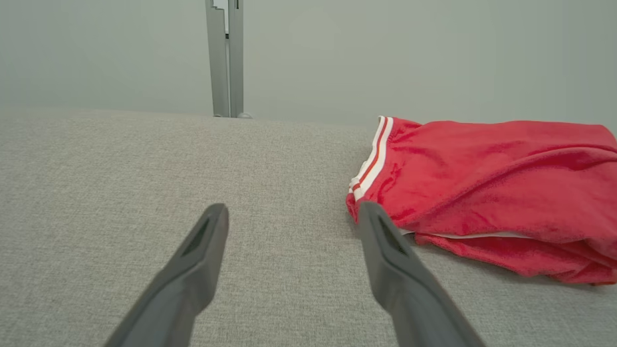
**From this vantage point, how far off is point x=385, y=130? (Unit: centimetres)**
Around 36 centimetres.

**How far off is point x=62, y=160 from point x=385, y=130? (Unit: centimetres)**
My estimate is 33 centimetres.

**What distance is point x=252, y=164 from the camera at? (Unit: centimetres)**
The camera is 34 centimetres from point x=252, y=164.

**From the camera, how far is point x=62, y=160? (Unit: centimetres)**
Its depth is about 30 centimetres.

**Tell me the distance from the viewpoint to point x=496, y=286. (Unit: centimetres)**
Maybe 25 centimetres.

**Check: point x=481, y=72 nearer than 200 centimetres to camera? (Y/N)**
Y

